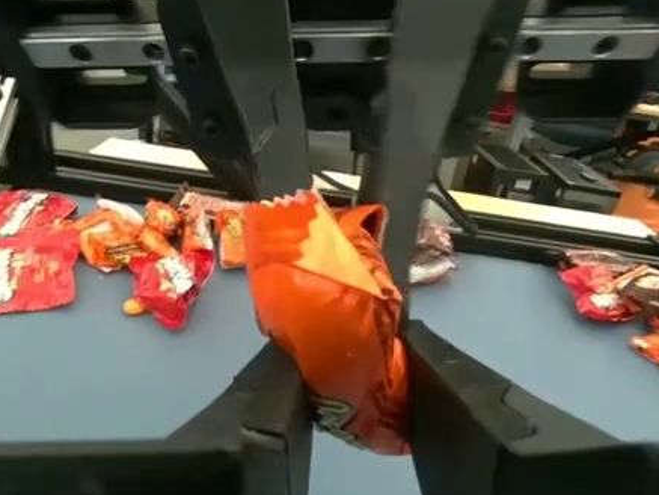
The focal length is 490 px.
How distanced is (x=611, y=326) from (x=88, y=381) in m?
0.409

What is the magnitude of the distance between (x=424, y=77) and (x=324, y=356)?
6.5 centimetres

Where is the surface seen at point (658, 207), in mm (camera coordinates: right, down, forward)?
(1768, -214, 2673)

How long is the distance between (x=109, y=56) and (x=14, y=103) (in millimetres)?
384

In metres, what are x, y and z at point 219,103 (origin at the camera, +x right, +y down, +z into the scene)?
(-0.028, -0.036, 0.122)

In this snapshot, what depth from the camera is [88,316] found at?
323 mm

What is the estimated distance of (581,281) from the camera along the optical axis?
17.10 inches

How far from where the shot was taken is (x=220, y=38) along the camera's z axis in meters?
0.108

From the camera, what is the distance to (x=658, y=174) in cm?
264.5

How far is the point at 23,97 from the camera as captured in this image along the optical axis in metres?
0.436

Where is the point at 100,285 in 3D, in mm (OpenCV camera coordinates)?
(-171, 29, 356)

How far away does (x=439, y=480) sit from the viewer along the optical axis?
0.079m

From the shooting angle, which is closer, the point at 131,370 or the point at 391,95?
the point at 391,95

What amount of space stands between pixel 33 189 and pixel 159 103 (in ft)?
1.317

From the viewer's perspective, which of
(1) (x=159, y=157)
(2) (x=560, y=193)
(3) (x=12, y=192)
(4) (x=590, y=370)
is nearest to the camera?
(4) (x=590, y=370)

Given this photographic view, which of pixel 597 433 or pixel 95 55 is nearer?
pixel 597 433

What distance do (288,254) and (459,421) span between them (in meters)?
0.039

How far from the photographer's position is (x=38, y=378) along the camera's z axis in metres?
0.270

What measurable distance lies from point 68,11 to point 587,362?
0.388m

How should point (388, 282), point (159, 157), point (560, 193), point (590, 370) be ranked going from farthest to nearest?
point (560, 193), point (159, 157), point (590, 370), point (388, 282)

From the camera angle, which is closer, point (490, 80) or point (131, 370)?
point (490, 80)

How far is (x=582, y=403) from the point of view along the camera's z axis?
1.076 feet

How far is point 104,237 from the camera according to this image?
38.1 centimetres
